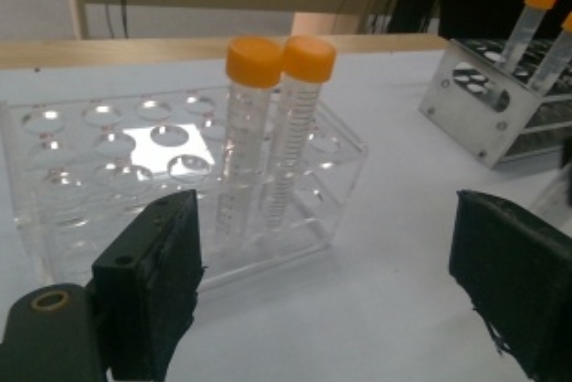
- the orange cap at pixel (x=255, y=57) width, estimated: 1.9 centimeters
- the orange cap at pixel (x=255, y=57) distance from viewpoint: 14.0 centimeters
